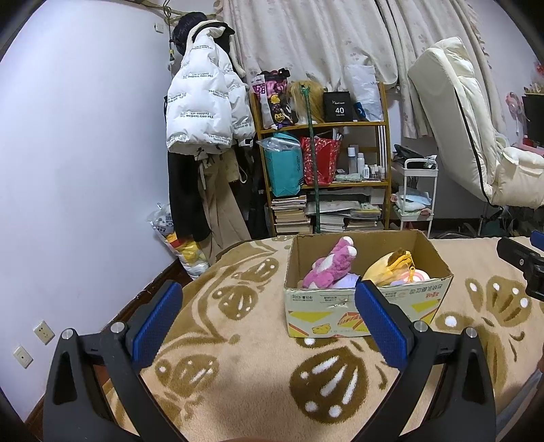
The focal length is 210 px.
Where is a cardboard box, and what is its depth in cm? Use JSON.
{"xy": [316, 313], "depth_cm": 25.3}
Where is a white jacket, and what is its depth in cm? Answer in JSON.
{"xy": [208, 112], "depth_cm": 72.1}
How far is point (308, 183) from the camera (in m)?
1.076
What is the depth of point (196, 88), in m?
0.688
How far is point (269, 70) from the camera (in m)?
1.026
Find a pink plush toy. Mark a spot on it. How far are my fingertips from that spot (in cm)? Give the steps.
Where the fingertips would meet: pixel (268, 276), depth ≈ 13.1 cm
Pink plush toy: pixel (329, 269), depth ≈ 31.8 cm
Ahead = object depth − fingertip depth = 31.8 − 13.1 = 18.7 cm
Right of the fingertips ≈ 9.6 cm
Down from the fingertips ≈ 4.1 cm
Total distance = √(ahead² + right² + down²) = √(18.7² + 9.6² + 4.1²) = 21.4 cm
